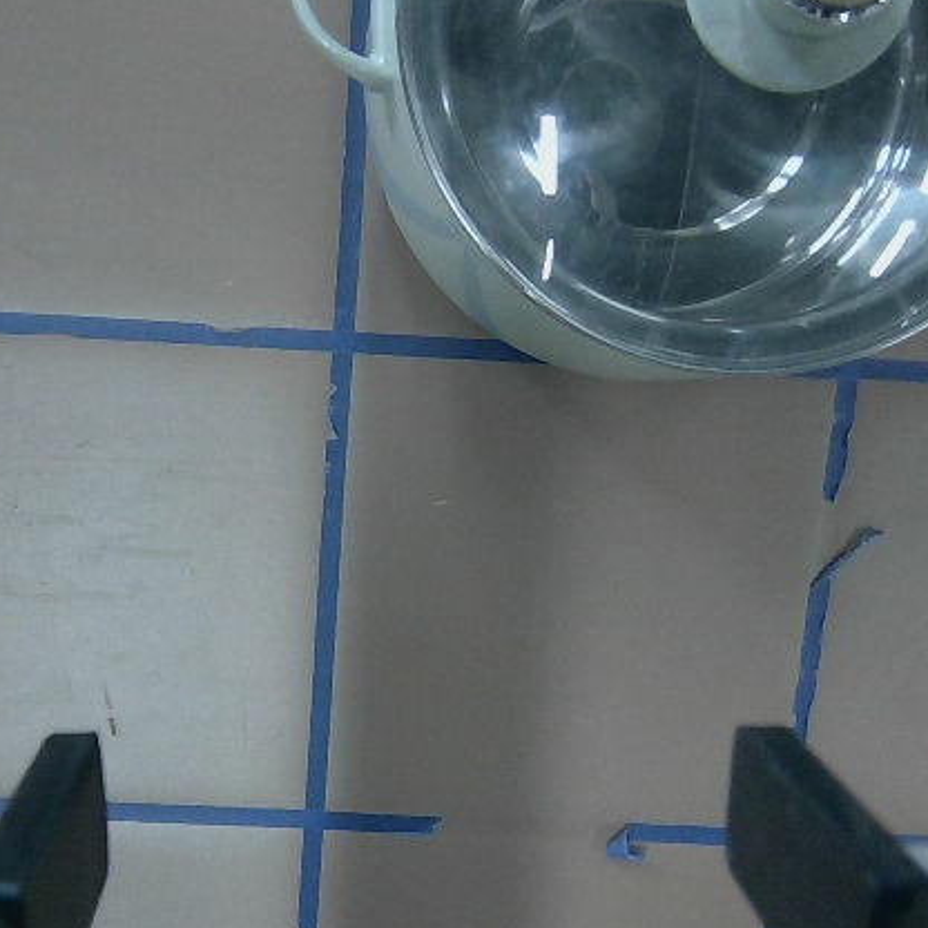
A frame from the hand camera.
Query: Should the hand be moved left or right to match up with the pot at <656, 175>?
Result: Right
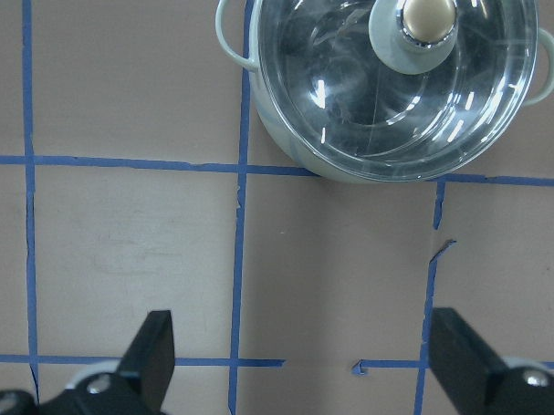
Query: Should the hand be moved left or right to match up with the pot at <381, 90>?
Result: Right
